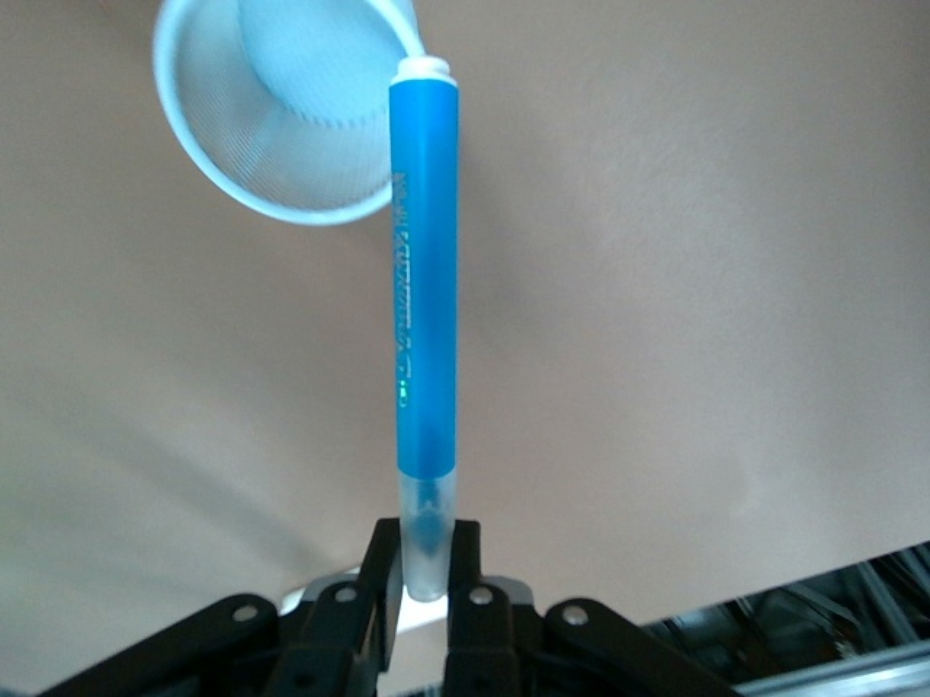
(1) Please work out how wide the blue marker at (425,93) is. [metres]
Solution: About 0.013 metres, judging by the image.
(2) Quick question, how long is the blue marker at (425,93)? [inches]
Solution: Best guess, 5.2 inches.
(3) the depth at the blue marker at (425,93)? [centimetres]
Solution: The depth is 10.9 centimetres.
